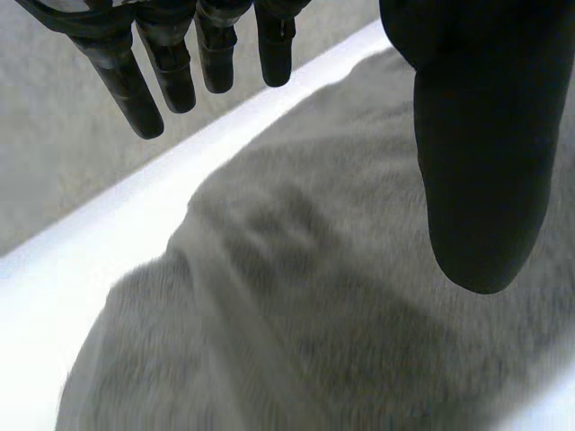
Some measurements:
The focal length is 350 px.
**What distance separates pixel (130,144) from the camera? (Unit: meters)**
About 0.650 meters from the camera.

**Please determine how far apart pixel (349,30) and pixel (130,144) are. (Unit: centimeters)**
52.2 centimeters

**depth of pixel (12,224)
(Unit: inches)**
Looks like 23.8 inches.

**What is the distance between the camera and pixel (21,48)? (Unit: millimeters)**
I'd say 539 millimeters.

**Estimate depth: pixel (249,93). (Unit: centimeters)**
Close to 71.7 centimeters.

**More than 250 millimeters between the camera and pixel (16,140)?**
yes

